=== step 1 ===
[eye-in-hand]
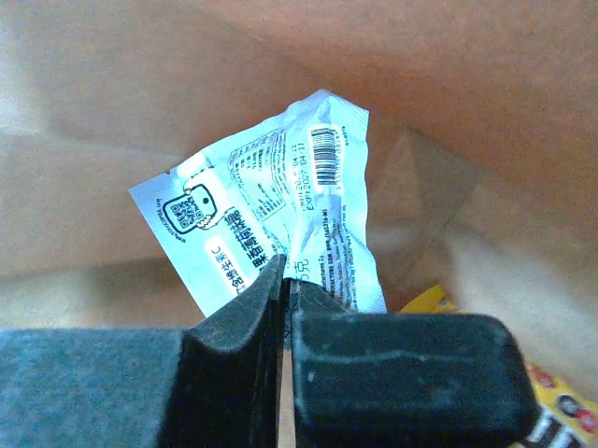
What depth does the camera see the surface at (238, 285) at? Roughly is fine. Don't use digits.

six inches

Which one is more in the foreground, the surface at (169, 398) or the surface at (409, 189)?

the surface at (169, 398)

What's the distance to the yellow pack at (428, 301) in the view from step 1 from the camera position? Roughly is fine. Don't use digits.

twelve inches

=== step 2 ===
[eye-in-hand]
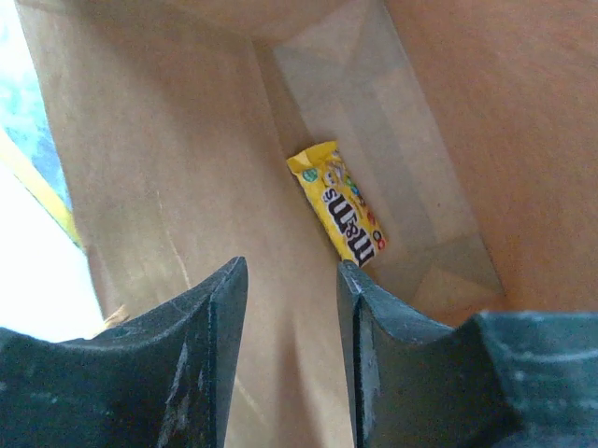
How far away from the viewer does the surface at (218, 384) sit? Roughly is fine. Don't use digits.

four inches

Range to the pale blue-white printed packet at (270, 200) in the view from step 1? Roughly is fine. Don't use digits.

five inches

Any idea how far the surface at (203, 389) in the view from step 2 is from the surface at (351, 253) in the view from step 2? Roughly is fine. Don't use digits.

ten inches

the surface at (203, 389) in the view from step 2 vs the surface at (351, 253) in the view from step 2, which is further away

the surface at (351, 253) in the view from step 2

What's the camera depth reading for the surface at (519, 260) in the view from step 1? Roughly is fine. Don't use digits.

twelve inches

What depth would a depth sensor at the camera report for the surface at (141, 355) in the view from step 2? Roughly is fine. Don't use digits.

two inches

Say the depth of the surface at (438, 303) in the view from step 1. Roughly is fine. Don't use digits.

twelve inches

